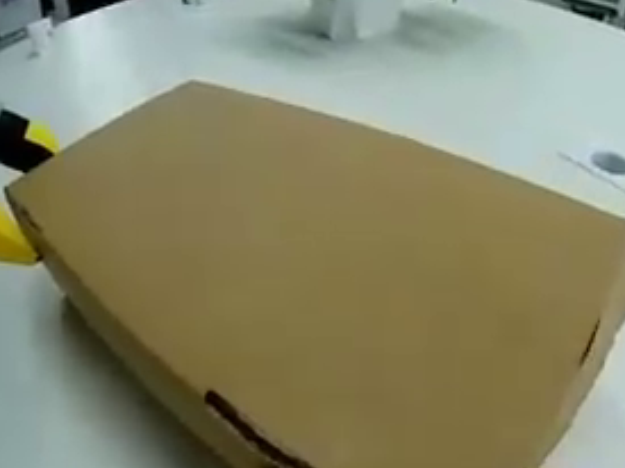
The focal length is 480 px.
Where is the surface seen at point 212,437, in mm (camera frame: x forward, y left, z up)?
(131, 31, -59)

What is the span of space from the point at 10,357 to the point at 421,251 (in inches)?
10.71

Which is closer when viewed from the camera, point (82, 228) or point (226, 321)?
point (226, 321)

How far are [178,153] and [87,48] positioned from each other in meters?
0.903

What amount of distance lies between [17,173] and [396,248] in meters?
0.497

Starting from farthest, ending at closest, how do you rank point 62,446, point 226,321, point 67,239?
point 62,446, point 67,239, point 226,321

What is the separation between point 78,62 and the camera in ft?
2.728

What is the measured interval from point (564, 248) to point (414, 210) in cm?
5.6

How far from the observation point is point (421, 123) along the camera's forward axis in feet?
1.430

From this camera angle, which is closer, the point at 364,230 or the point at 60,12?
the point at 364,230

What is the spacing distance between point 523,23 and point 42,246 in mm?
829

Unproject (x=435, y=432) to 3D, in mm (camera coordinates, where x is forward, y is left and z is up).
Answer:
(104, -28, -47)

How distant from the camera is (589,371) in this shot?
124 millimetres

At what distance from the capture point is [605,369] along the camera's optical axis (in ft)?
0.686

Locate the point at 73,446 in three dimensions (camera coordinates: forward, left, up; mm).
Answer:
(212, 130, -106)

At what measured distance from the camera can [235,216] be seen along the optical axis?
0.584 feet

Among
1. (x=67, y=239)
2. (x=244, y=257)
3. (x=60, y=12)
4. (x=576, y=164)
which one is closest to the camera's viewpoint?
(x=244, y=257)

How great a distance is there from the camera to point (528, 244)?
0.501 feet

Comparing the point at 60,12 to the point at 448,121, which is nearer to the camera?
the point at 448,121

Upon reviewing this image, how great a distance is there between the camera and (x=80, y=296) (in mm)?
181

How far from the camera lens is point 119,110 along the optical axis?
566 mm

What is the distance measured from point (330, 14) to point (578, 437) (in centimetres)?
64.2

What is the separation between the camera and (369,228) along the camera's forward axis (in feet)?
0.542
